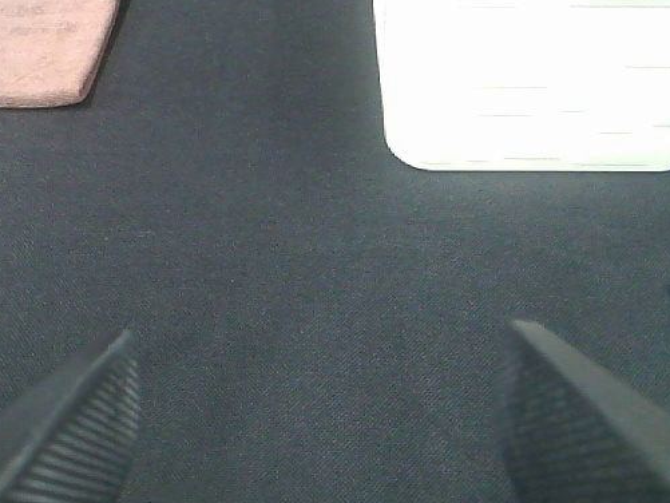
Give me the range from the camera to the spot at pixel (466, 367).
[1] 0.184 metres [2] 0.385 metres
2
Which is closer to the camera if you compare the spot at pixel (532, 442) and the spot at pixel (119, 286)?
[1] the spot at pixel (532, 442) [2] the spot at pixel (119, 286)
1
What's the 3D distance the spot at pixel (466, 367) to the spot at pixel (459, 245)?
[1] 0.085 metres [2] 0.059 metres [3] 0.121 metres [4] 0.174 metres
1
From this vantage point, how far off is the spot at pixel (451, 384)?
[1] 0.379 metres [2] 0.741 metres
1
